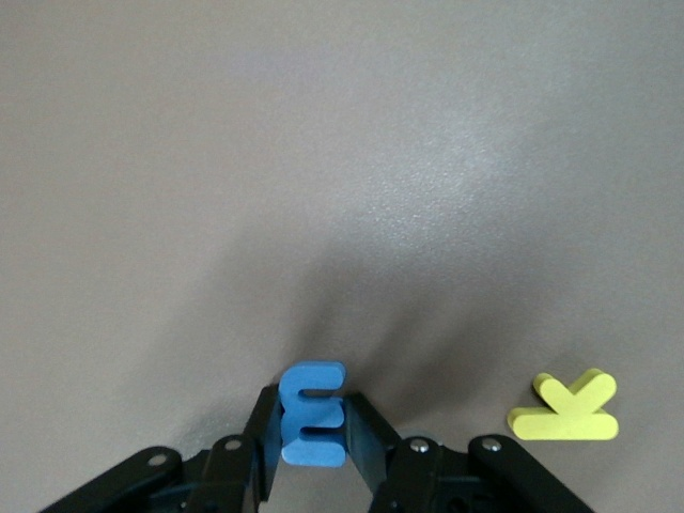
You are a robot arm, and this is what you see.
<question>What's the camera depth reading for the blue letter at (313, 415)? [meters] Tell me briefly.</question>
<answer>The blue letter at (313, 415) has a depth from the camera of 0.142 m.</answer>
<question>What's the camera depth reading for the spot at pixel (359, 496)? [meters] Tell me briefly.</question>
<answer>The spot at pixel (359, 496) has a depth from the camera of 0.088 m.</answer>
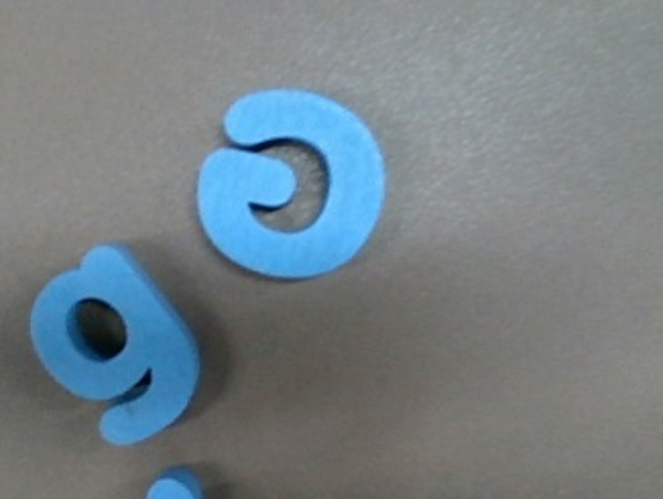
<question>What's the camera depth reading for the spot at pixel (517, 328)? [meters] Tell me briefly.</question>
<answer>The spot at pixel (517, 328) has a depth from the camera of 0.144 m.</answer>
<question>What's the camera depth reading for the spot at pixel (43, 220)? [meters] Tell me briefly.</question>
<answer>The spot at pixel (43, 220) has a depth from the camera of 0.137 m.</answer>
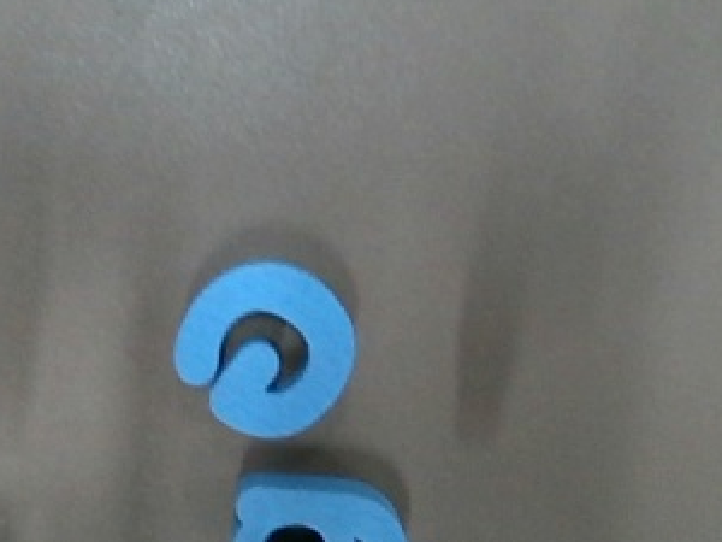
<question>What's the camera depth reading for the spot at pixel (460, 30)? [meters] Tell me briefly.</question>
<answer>The spot at pixel (460, 30) has a depth from the camera of 0.170 m.</answer>
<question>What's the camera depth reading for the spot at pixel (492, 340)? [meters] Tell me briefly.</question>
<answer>The spot at pixel (492, 340) has a depth from the camera of 0.179 m.</answer>
